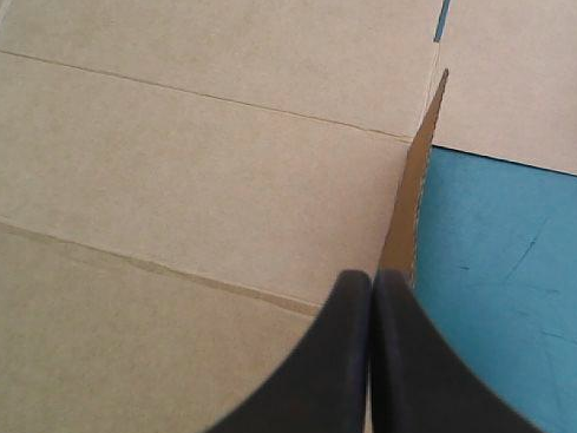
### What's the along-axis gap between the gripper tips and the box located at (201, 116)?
23 centimeters

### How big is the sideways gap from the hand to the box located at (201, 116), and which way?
left by 10 centimeters

